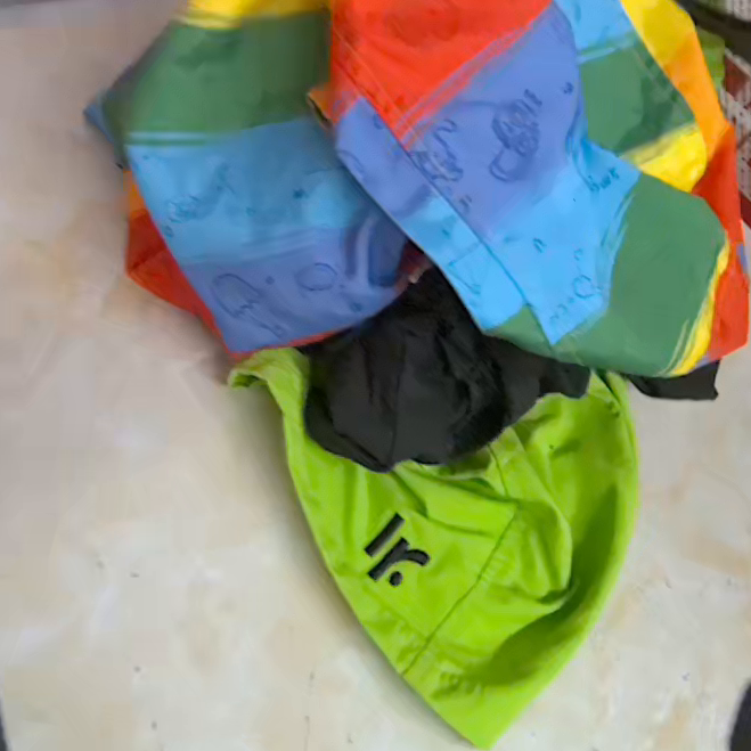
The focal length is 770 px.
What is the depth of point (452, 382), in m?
0.344
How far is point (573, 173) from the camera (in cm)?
29.1
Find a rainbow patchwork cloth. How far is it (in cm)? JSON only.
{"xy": [415, 84], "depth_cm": 27.7}
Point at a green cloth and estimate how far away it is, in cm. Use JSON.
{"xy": [514, 516], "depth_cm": 35.3}
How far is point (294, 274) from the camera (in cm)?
32.8
